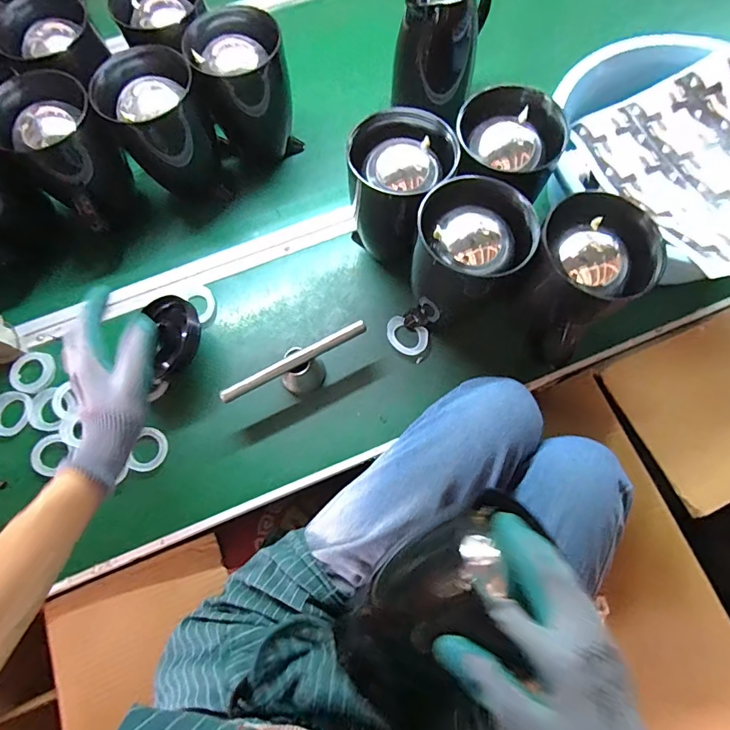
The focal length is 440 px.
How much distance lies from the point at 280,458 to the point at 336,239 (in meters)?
0.34

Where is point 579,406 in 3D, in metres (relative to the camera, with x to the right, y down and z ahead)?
(0.282, 0.054, 0.582)

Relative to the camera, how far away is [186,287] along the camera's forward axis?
25.74 inches

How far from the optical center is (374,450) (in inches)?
22.79

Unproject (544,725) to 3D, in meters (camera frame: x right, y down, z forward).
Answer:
(0.103, 0.208, 0.258)

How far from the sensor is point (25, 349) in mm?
627

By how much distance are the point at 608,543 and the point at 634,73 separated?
2.133 ft

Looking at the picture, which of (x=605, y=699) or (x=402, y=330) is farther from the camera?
(x=402, y=330)

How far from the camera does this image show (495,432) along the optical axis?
0.45m

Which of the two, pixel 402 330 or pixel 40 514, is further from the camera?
pixel 402 330

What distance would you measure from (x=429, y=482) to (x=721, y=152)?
60.1 cm

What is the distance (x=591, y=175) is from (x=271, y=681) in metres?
0.73

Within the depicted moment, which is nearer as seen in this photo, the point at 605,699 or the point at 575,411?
the point at 605,699

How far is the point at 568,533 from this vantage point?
41.1 centimetres

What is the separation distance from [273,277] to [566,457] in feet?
1.53

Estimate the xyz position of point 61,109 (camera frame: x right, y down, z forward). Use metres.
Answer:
(-0.401, -0.338, 0.570)

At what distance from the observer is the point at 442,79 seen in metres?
0.67

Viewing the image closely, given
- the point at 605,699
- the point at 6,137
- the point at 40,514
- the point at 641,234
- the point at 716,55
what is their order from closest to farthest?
the point at 605,699 < the point at 40,514 < the point at 641,234 < the point at 6,137 < the point at 716,55

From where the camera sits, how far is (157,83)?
56.3cm

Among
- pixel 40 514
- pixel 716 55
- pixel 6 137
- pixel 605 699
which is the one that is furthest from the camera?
pixel 716 55

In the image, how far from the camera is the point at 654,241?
0.46 meters

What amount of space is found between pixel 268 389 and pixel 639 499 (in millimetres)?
491

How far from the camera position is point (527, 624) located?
0.28m
